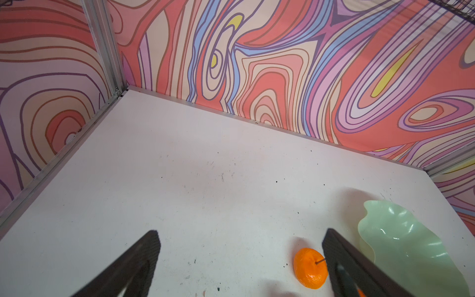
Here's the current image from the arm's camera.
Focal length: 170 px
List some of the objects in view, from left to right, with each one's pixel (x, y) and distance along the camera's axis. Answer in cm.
1. orange fruit: [309, 269]; 29.2 cm
2. light green bowl: [410, 254]; 39.2 cm

